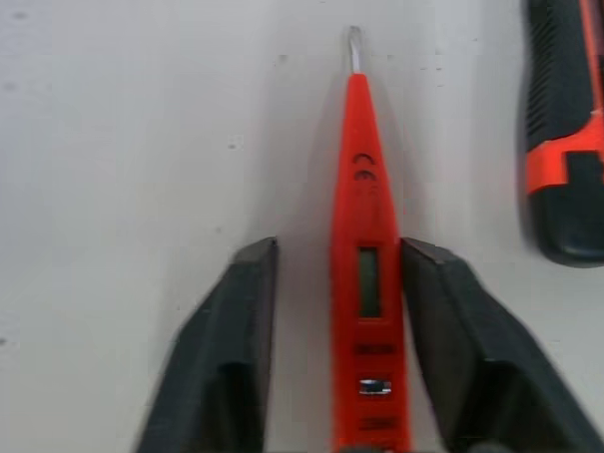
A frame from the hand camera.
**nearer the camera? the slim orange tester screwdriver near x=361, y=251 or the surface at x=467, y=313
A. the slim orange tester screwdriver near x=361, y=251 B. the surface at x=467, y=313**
B

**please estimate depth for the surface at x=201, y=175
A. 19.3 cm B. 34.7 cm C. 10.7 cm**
C

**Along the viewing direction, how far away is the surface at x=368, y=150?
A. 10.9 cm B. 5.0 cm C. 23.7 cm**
A

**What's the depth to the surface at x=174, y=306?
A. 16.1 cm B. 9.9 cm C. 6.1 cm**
B

